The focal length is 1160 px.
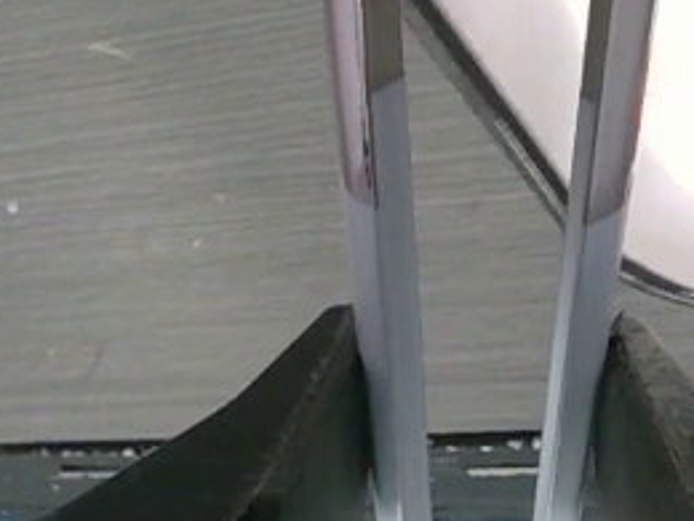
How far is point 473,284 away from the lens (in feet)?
1.007

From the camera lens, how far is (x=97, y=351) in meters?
0.378

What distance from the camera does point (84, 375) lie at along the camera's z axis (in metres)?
0.394

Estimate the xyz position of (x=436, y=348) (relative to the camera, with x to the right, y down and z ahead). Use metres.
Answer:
(0.027, 0.025, 0.337)

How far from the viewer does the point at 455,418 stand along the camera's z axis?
37.0cm

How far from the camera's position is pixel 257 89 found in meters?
0.261

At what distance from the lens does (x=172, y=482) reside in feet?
0.297

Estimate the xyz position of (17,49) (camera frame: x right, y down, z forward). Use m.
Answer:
(-0.073, -0.048, 0.267)

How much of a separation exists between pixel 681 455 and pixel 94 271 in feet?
0.876

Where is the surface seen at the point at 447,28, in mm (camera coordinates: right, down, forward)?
(19, -43, 212)

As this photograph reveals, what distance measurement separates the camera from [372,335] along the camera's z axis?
4.97 inches

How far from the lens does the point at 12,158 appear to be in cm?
30.3

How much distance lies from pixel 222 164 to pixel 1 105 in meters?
0.054

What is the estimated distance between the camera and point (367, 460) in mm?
143

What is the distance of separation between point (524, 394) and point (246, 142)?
125mm
